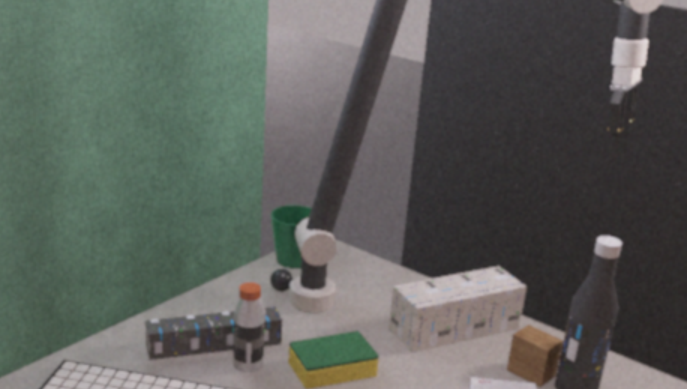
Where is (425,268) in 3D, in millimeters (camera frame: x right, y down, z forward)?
(179, 162, 1954)

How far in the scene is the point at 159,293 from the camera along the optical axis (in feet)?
5.253

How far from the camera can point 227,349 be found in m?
1.273

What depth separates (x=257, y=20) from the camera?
1602 millimetres

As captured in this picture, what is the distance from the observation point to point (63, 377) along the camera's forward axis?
3.797 feet

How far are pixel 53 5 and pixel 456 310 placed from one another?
729 millimetres

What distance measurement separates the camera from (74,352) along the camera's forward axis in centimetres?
124.3

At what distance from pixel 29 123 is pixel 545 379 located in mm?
825

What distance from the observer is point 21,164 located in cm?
128.7

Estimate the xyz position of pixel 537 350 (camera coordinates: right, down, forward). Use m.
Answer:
(0.270, 0.217, 1.237)

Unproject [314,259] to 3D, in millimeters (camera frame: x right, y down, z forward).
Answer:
(-45, 99, 1359)

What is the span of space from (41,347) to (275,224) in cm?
43.4

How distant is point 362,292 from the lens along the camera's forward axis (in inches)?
57.87

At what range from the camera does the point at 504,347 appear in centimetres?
134.2

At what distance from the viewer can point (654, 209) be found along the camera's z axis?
1600mm
